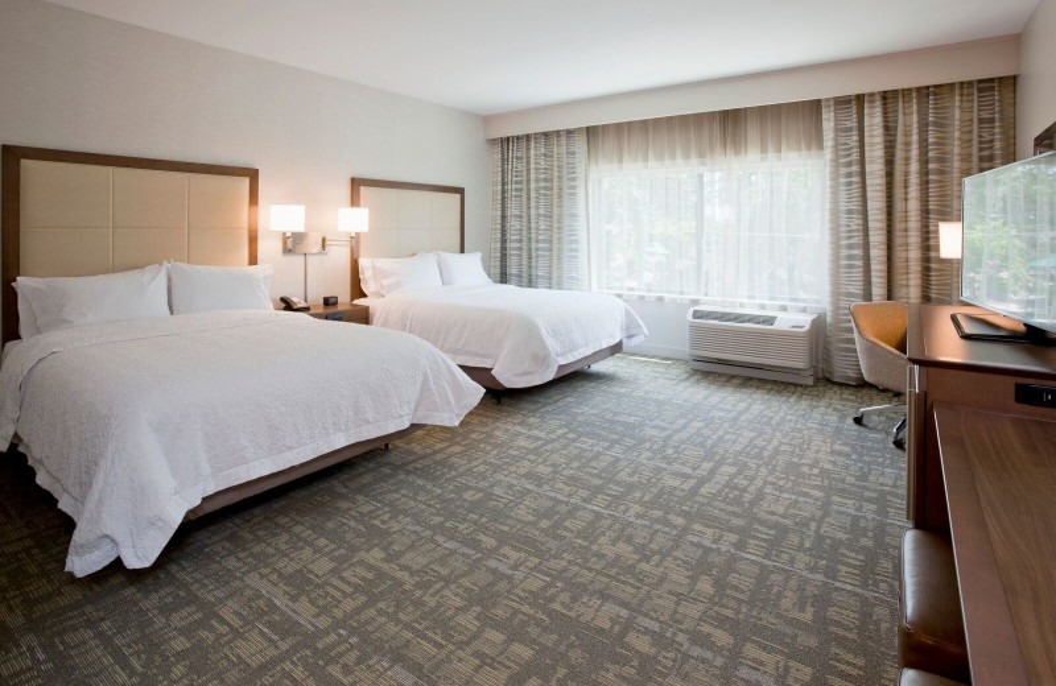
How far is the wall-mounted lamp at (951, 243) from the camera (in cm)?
413.7
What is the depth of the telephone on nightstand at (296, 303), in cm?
480.9
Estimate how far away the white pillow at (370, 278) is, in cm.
553.1
